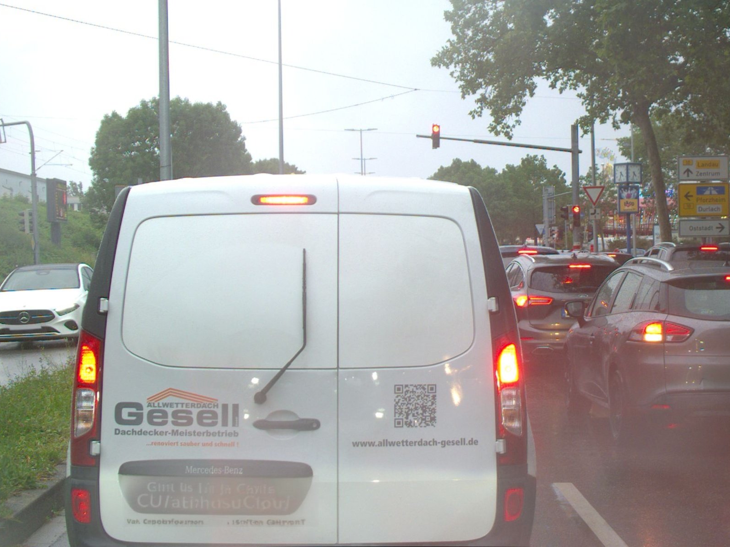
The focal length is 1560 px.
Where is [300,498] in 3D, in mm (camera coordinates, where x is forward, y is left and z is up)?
(5426, 222, -777)

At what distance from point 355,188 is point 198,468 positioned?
1.13m

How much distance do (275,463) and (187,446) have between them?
33 cm

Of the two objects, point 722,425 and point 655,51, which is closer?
point 722,425

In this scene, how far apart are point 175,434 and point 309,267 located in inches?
29.6

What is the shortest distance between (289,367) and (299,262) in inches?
14.5

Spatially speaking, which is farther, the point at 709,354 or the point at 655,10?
the point at 655,10

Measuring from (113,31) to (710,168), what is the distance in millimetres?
39200

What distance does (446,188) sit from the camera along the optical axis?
221 inches

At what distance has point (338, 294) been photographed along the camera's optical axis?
5.51 meters

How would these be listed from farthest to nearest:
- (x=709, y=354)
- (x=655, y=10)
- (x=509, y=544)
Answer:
(x=655, y=10), (x=709, y=354), (x=509, y=544)

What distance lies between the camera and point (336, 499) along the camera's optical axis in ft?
17.9

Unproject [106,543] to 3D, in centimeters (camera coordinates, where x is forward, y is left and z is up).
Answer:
(547, 90, -94)

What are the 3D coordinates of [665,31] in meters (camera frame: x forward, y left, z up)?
(35.45, -6.84, 5.48)

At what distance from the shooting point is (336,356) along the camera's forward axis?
5.48 meters

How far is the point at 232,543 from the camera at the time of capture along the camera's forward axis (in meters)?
5.47

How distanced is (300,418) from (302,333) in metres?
0.30

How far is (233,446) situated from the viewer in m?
5.49

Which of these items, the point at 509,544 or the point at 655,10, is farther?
the point at 655,10

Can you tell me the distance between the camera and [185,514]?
5466 millimetres

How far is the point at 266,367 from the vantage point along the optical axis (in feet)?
18.0

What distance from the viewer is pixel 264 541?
18.0 ft

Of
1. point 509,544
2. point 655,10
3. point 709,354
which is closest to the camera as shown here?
point 509,544
